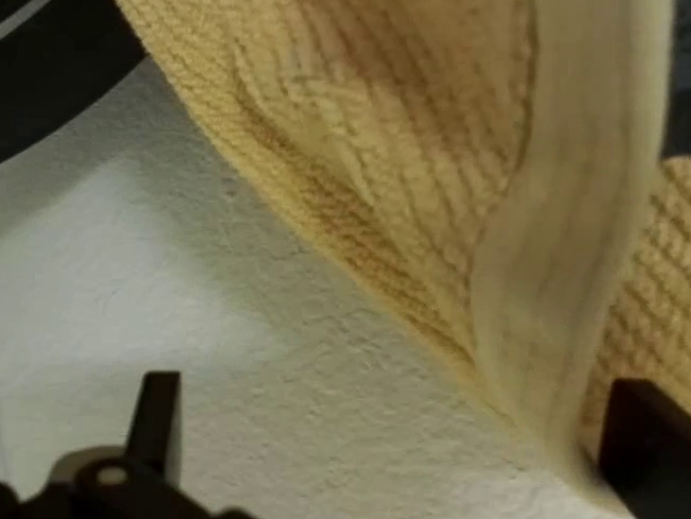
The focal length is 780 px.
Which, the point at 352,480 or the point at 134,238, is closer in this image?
the point at 352,480

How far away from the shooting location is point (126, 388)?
1.512 feet

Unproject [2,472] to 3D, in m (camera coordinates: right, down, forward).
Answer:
(-0.244, 0.152, 0.523)

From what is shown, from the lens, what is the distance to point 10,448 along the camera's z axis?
523mm

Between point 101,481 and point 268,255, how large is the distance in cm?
30.7

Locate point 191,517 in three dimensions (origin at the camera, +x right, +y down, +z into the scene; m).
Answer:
(-0.020, 0.033, 0.096)

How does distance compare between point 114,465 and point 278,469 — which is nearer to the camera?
point 114,465

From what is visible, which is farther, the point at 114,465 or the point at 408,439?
the point at 408,439

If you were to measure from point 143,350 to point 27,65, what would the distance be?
0.570 feet

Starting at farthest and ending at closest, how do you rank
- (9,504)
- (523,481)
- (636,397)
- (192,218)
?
1. (192,218)
2. (523,481)
3. (636,397)
4. (9,504)

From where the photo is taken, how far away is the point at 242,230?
1.403 feet

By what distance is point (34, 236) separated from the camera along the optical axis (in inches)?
21.46

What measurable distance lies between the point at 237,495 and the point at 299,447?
0.154ft

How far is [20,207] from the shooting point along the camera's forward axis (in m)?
0.560

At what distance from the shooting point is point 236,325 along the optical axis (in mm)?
417

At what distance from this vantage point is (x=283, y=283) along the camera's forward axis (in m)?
0.404

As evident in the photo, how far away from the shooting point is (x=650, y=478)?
148mm

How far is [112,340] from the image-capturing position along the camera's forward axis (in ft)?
1.563

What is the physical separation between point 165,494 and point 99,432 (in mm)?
392

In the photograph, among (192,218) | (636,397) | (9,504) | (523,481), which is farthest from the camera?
(192,218)

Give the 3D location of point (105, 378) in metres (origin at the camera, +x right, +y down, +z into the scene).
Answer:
(-0.152, 0.075, 0.475)

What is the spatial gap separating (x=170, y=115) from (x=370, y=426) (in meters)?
0.237

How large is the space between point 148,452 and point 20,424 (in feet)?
1.483
